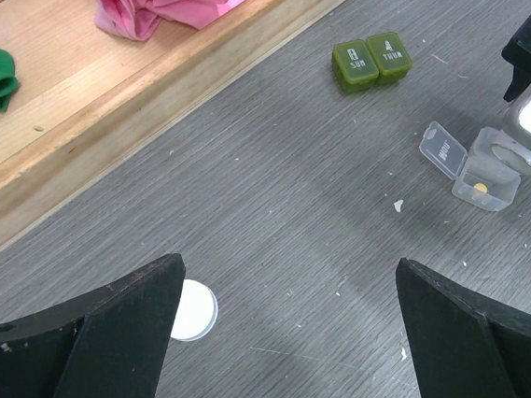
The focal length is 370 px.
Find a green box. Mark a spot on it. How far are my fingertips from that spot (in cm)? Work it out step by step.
Where the fingertips would meet: at (288, 263), depth ≈ 14.9 cm
Green box: at (355, 66), depth ≈ 29.4 cm
Ahead = object depth - fingertip depth = 29.4 - 14.9 = 14.5 cm
Right of the fingertips ≈ 5.1 cm
Down from the fingertips ≈ -14.2 cm
Total distance = √(ahead² + right² + down²) = √(14.5² + 5.1² + (-14.2)²) = 20.9 cm
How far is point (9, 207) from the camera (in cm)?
24.2
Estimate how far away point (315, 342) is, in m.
0.243
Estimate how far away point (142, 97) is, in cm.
25.8
